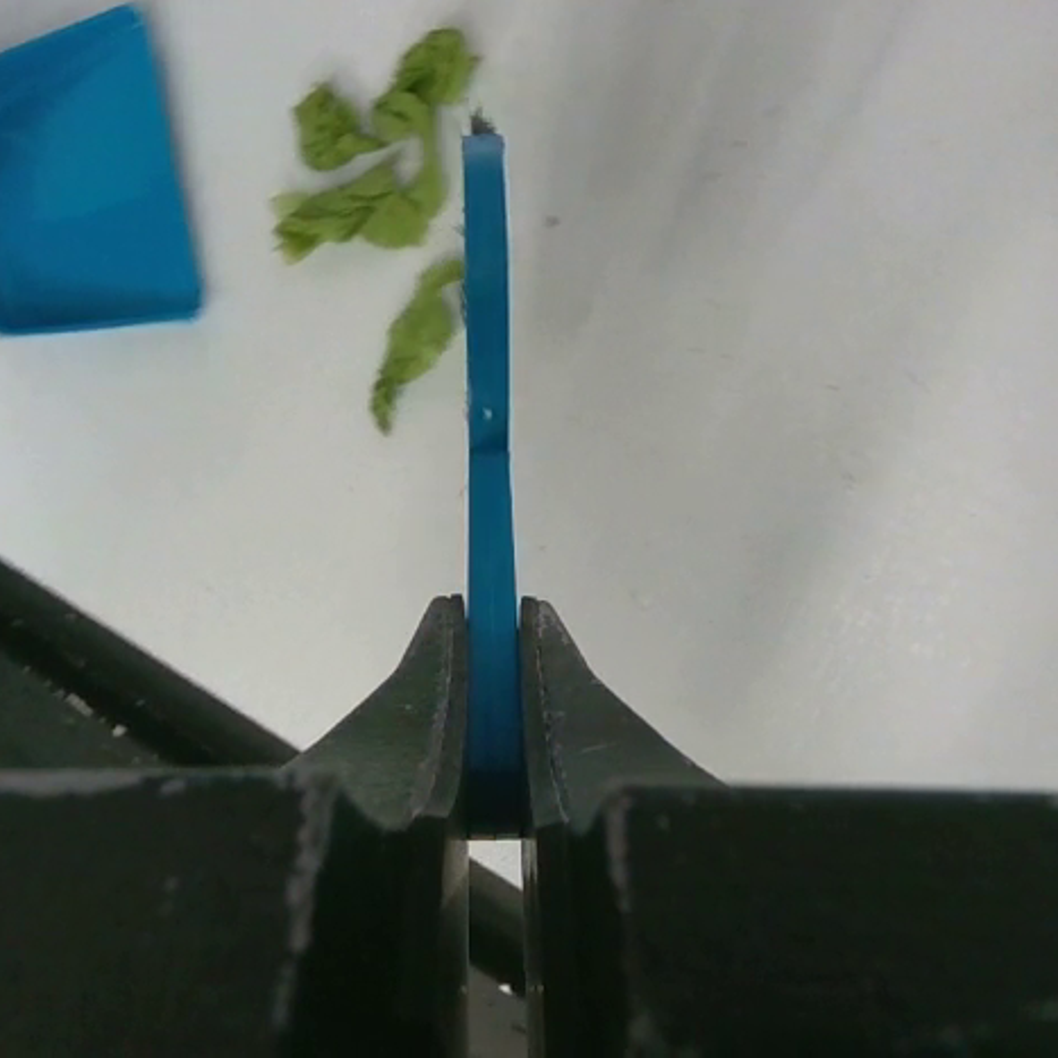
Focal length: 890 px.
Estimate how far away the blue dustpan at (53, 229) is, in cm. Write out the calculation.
True size ≈ 12.1 cm
Opposite edges: (17, 49), (74, 329)
Size in the image = √((74 - 17)² + (329 - 49)²) = 286 px
Depth = focal length × true size / size in the image = 890 × 12.1 / 286 = 37.7 cm
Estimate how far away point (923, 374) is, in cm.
30.4
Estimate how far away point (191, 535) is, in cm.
39.4
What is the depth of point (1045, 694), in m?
0.305
